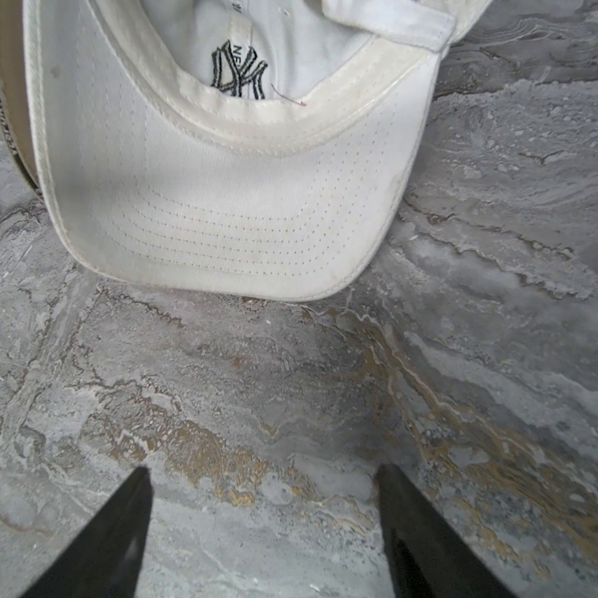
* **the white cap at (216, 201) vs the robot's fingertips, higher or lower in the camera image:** Higher
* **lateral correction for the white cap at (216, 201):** Left
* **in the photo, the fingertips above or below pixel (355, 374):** Below
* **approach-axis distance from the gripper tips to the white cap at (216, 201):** 0.134 m
